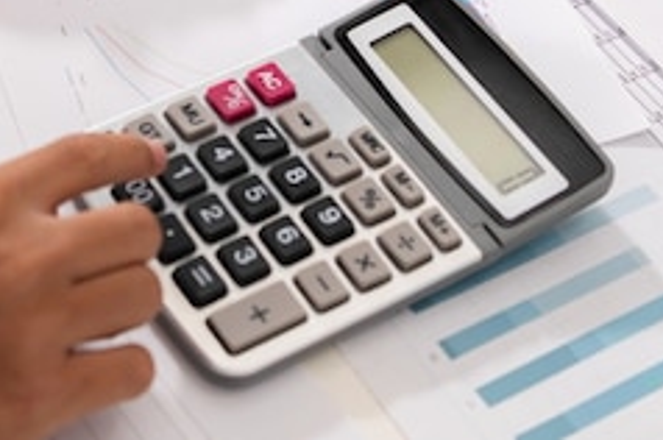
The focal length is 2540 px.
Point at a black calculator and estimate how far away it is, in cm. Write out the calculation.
Pixel: (352, 176)
Opposite edges: (157, 260), (547, 93)
Size in the image = sqrt((547 - 157)^2 + (260 - 93)^2) = 424 px
Real size ≈ 17.1 cm
Depth = focal length * real size / size in the image = 2540 * 17.1 / 424 = 102.4 cm
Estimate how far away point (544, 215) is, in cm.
101.4
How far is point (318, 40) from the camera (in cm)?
107.4
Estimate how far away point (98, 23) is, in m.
1.09
